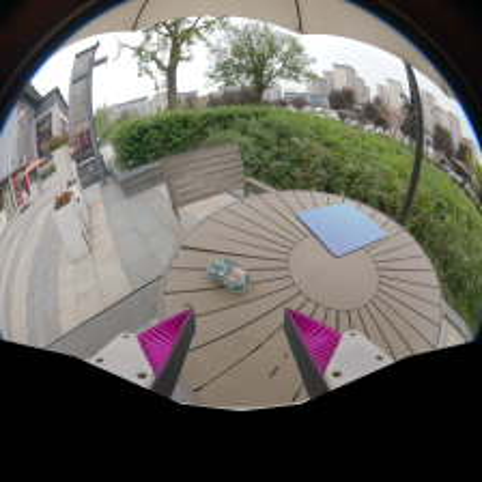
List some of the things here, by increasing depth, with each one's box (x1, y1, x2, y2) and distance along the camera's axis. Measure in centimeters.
- green toy car: [207, 260, 250, 293], 36.4 cm
- blue square mat: [297, 204, 385, 256], 50.7 cm
- brown wooden chair: [161, 144, 275, 239], 99.5 cm

